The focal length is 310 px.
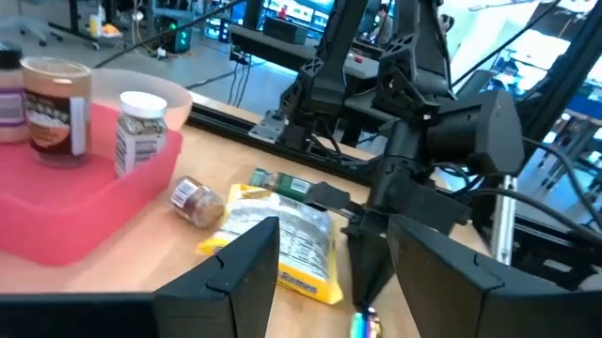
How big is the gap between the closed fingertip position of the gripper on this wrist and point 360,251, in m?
0.208

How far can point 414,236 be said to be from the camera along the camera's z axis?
8.6cm

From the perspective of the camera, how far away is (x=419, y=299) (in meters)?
0.084

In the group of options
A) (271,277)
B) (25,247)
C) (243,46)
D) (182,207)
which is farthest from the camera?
(243,46)

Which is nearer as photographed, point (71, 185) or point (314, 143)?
point (71, 185)

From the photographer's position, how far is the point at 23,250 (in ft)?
0.788

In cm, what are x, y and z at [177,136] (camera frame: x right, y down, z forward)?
(-15.2, -4.3, 36.7)

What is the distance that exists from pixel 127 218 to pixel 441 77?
365mm

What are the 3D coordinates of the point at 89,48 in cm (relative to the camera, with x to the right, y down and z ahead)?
(-242.2, -140.4, 341.4)

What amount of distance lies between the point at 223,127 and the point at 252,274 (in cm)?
51.5

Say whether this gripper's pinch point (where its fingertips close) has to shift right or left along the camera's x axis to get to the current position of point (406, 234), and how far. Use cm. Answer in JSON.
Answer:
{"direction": "right", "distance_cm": 2.0}

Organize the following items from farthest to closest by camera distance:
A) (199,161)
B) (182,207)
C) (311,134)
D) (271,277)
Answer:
(311,134) → (199,161) → (182,207) → (271,277)

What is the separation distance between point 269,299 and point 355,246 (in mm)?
234

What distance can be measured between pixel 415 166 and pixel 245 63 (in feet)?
2.761

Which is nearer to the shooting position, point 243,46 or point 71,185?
point 71,185

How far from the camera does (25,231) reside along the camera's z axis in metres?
0.226

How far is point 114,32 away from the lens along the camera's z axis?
3576 mm

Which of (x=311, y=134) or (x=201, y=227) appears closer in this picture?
(x=201, y=227)

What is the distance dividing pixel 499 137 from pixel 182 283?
0.271 m

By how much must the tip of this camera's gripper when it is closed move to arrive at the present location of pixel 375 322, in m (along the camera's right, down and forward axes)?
(0.058, 0.122, 0.174)

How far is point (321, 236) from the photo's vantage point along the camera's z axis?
1.079 feet

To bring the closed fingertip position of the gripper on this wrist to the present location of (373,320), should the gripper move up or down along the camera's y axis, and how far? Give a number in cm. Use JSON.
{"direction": "down", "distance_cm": 12.0}

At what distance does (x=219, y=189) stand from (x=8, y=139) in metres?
0.251

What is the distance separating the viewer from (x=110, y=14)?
3.646 meters

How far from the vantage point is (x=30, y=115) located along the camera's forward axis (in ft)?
1.056

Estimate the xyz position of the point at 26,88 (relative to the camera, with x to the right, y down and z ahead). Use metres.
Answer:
(-0.284, -0.086, 0.309)

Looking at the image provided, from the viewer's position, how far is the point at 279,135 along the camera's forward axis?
1.902ft
